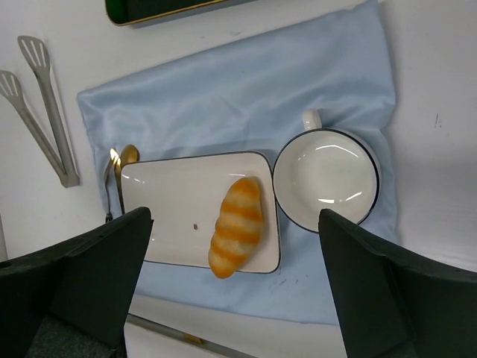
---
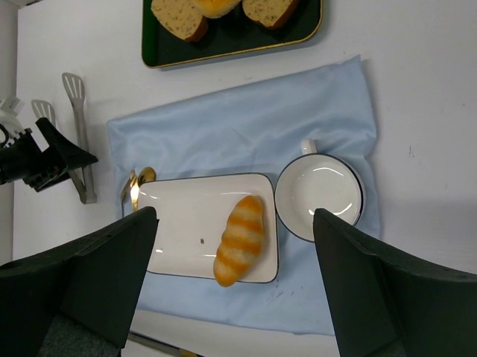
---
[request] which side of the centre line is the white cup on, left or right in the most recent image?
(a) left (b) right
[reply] b
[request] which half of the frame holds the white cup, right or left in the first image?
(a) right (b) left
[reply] a
